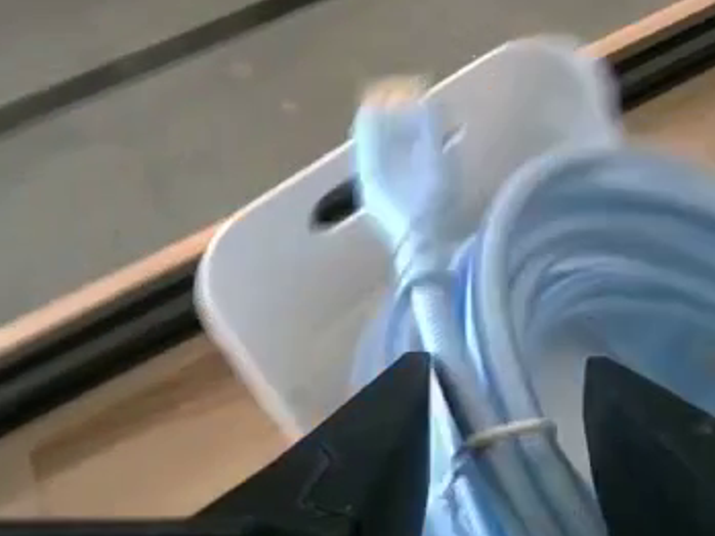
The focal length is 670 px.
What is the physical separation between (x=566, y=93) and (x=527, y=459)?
0.455 ft

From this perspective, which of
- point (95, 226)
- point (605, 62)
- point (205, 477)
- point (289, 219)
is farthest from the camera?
point (95, 226)

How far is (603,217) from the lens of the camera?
6.45 inches

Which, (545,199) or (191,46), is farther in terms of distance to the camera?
(191,46)

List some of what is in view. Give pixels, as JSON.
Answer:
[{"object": "light blue HDMI cable coil", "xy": [687, 303]}]

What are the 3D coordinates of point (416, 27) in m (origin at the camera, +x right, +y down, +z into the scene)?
(0.139, -0.550, 1.510)

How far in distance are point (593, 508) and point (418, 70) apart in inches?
56.23

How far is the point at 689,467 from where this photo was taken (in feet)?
0.21

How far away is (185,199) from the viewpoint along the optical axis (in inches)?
53.84

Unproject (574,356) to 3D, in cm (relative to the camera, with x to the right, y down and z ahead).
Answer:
(5.8, 2.4, 17.0)

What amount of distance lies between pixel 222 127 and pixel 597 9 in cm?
88.8

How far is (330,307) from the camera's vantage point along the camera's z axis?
20.9 cm

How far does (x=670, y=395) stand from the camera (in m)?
0.08

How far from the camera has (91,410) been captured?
255mm

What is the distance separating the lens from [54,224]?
4.533 feet

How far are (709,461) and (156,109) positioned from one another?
1.54 m

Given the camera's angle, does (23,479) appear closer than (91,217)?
Yes

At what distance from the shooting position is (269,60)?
151.6cm
